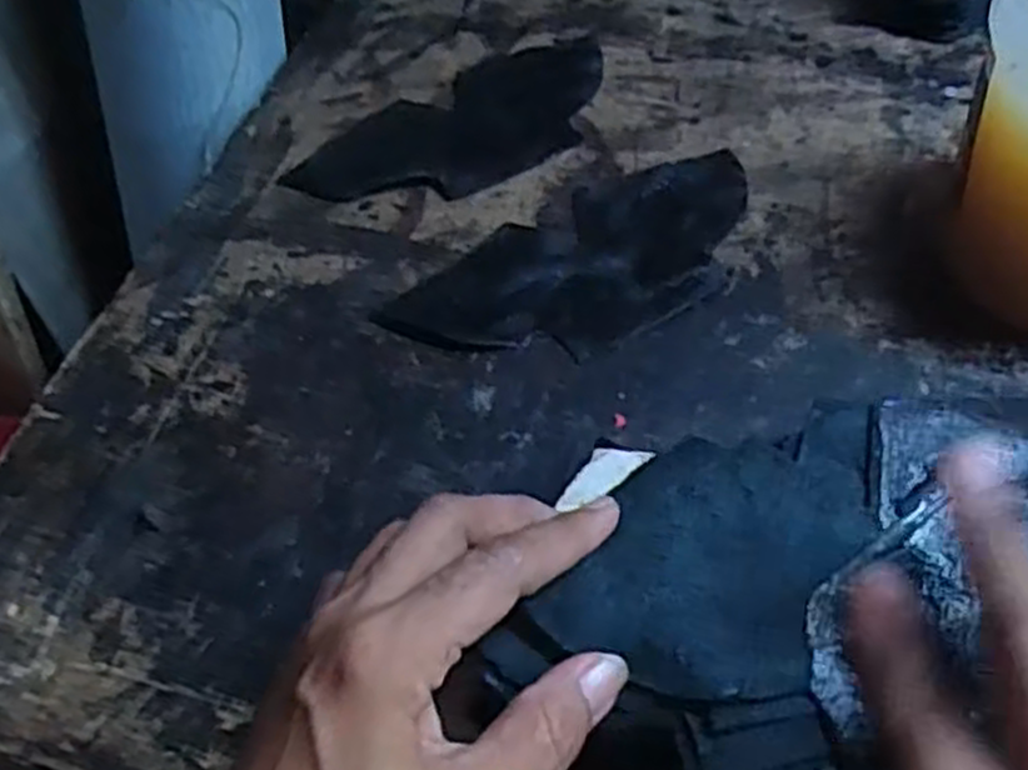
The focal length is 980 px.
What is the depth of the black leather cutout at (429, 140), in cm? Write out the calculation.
Edge pixels: (287, 187), (595, 41)
Physical size: about 18.4 cm
Apparent size = sqrt((595 - 287)^2 + (187 - 41)^2) = 341 px
Distance from the camera = focal length * physical size / apparent size = 980 * 18.4 / 341 = 52.9 cm
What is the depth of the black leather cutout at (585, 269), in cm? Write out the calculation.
Edge pixels: (388, 329), (739, 160)
Physical size: about 18.0 cm
Apparent size = sqrt((739 - 388)^2 + (329 - 160)^2) = 390 px
Distance from the camera = focal length * physical size / apparent size = 980 * 18.0 / 390 = 45.2 cm
